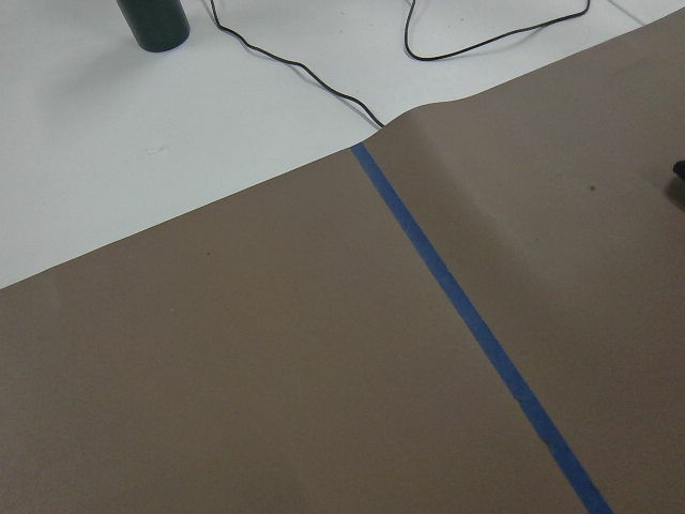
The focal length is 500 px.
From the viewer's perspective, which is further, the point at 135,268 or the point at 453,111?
the point at 453,111

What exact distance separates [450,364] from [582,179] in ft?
0.534

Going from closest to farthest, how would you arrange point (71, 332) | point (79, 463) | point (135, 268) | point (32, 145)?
point (79, 463)
point (71, 332)
point (135, 268)
point (32, 145)

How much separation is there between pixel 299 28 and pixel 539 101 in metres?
0.371

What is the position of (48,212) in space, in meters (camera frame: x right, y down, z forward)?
(-0.301, -0.048, 0.508)

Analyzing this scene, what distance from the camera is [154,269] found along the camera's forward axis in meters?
0.334

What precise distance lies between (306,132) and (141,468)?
37.0 cm

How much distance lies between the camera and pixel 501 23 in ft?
1.971

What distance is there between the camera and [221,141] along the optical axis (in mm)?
538

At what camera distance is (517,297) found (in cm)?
29.6

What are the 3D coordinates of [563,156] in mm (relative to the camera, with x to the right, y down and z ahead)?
(154, -72, 348)

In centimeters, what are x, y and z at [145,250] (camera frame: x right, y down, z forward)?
(-13.7, -0.7, 34.4)

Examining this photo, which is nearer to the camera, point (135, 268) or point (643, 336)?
point (643, 336)

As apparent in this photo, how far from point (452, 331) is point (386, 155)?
0.468 feet

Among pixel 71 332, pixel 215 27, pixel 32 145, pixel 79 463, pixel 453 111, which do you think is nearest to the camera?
pixel 79 463

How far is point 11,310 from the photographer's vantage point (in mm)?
329

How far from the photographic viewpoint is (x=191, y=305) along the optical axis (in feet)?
1.038

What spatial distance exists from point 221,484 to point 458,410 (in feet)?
0.427

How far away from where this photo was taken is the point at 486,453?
0.253m

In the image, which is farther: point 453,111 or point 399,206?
point 453,111

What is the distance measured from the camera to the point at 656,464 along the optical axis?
0.793 feet

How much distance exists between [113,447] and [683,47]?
0.496m

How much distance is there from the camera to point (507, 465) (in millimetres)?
249
